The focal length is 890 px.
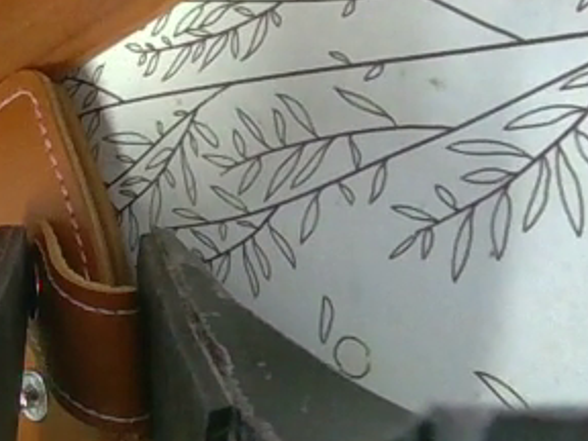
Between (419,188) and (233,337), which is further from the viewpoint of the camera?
(419,188)

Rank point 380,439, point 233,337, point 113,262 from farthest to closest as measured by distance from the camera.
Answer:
point 113,262 → point 233,337 → point 380,439

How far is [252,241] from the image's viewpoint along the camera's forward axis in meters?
0.138

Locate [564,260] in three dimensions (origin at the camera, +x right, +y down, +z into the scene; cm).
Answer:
(3.2, 0.5, 11.9)

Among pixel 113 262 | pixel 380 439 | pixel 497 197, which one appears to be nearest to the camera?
pixel 380 439

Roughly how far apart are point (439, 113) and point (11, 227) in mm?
70

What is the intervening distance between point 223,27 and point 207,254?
3.6 centimetres

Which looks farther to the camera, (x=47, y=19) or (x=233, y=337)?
(x=47, y=19)

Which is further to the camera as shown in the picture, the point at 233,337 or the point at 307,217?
the point at 307,217

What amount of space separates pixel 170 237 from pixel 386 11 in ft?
0.149

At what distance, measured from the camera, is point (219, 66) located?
13.6cm

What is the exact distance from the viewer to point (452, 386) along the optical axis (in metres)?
0.127

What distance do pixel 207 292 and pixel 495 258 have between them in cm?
3.7

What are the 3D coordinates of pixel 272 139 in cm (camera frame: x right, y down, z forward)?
(-0.4, -1.2, 13.4)

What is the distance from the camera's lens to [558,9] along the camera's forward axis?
0.115m

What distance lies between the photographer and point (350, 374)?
0.435ft

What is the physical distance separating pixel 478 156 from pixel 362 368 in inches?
1.34

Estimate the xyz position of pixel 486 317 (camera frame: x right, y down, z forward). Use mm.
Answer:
(24, 12, 124)

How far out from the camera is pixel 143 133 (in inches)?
5.67

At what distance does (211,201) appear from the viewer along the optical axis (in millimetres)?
140

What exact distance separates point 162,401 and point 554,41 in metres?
0.068

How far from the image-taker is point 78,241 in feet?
0.464

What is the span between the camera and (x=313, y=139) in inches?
5.16
